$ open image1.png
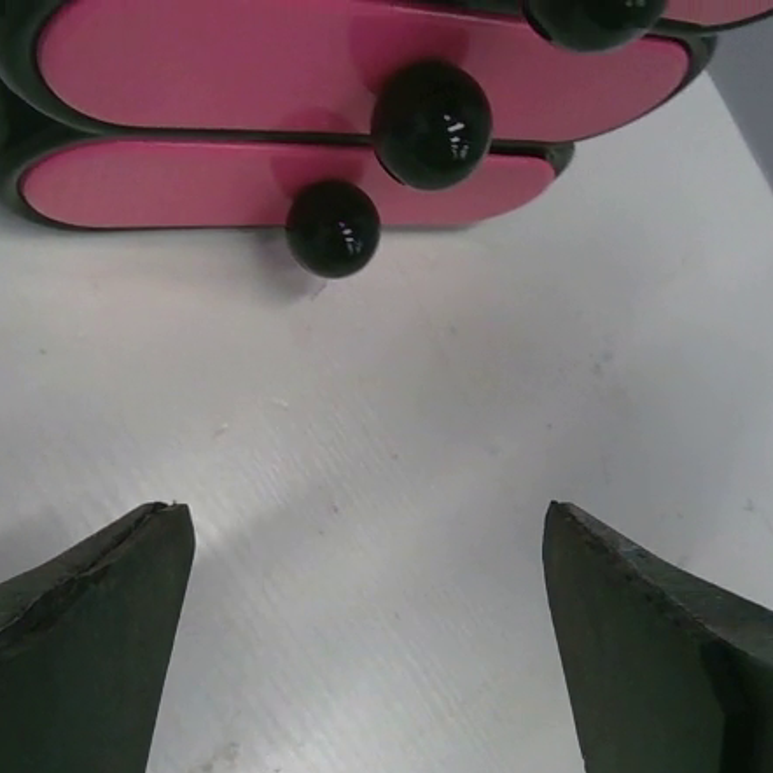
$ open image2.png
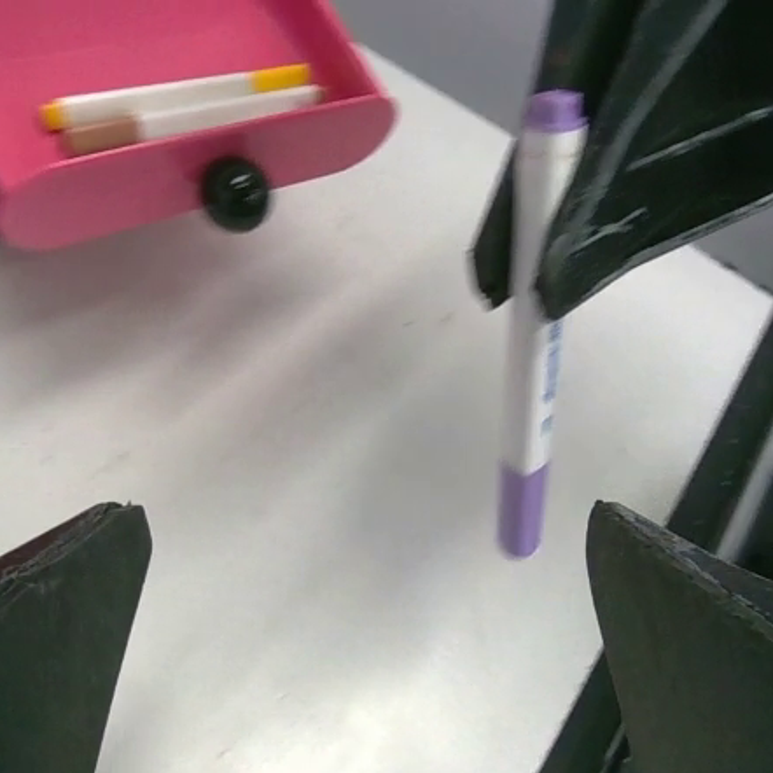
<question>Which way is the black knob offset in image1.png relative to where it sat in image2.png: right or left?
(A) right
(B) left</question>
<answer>(A) right</answer>
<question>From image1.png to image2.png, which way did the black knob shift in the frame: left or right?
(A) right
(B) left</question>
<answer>(B) left</answer>
